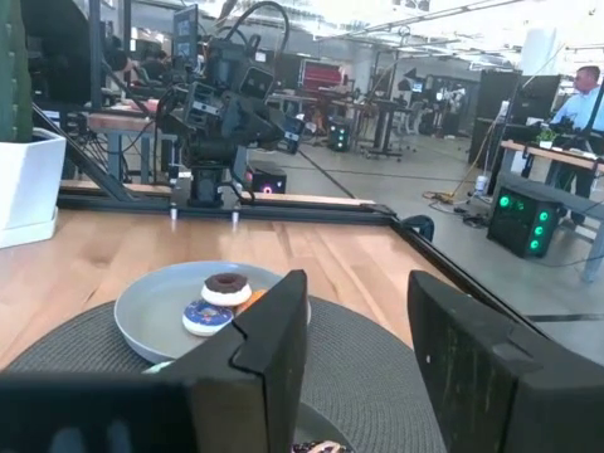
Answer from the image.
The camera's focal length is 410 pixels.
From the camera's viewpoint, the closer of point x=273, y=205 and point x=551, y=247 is point x=273, y=205.
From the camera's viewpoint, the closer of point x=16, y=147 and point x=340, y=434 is point x=340, y=434.
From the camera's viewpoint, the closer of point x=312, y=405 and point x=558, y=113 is point x=312, y=405.
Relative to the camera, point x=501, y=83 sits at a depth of 379 cm.
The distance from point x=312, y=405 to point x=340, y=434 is 5 cm.
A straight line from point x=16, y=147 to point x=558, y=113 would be 372 cm long.
